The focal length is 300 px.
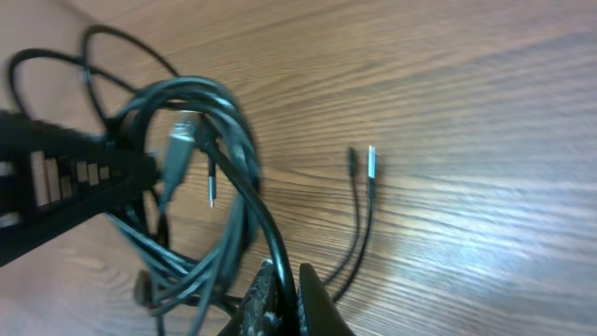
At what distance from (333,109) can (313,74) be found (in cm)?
5.9

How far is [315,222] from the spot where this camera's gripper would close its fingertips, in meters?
0.201

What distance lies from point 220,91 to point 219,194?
0.247 meters

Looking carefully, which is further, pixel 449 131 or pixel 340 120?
pixel 340 120

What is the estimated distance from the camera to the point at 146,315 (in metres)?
0.373

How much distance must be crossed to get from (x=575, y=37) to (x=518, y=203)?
0.448ft

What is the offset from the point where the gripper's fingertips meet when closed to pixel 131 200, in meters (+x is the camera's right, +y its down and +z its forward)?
(-0.087, -0.017, 0.065)

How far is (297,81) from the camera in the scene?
36.5 cm

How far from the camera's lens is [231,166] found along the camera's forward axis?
5.01 inches

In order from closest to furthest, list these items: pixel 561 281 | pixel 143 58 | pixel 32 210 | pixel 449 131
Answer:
pixel 32 210
pixel 561 281
pixel 449 131
pixel 143 58

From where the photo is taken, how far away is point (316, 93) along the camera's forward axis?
34.3cm

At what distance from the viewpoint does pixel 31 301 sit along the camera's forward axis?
1.752 ft

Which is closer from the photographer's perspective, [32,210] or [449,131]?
[32,210]

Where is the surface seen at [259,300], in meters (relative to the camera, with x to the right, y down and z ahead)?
(-0.008, 0.030, 0.067)

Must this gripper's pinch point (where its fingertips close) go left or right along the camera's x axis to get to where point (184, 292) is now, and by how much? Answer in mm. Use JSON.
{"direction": "left", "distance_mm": 54}

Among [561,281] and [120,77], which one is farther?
[120,77]

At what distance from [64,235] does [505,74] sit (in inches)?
27.30

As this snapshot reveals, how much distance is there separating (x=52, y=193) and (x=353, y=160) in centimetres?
22.9

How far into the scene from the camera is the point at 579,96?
0.216 metres

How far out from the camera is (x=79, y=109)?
697 millimetres

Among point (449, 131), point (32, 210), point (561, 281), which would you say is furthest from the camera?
point (449, 131)

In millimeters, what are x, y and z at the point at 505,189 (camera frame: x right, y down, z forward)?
(154, 17, 222)

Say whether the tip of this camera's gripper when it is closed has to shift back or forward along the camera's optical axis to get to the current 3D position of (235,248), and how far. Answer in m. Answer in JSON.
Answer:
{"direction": "forward", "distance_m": 0.037}

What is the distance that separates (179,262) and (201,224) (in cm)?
22.5

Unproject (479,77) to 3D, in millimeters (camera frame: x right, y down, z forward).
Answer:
(157, -76, 257)

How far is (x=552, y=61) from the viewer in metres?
0.232

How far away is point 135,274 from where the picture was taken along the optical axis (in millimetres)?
408
